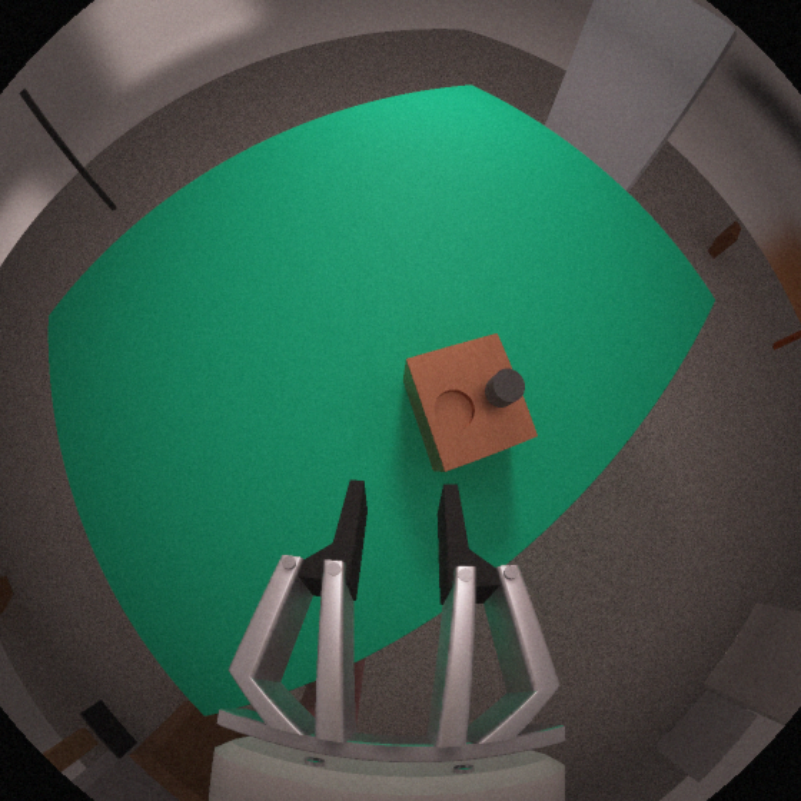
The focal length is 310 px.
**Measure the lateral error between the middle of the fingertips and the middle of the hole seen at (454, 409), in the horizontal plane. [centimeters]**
Approx. 7.3 cm

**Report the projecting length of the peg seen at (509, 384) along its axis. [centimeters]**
Approx. 2.2 cm

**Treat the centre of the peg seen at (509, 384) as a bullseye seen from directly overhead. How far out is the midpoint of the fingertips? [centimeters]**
Approx. 11.1 cm

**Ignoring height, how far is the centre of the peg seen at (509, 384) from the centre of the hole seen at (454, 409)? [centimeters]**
Approx. 4.2 cm

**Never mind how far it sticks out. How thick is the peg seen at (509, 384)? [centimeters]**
Approx. 2.6 cm

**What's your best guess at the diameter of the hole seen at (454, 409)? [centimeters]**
Approx. 3.3 cm

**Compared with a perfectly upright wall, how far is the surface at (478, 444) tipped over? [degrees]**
Approx. 90 degrees

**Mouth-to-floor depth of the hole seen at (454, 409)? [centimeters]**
Approx. 0.8 cm

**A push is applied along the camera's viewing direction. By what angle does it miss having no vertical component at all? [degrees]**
Approx. 77 degrees

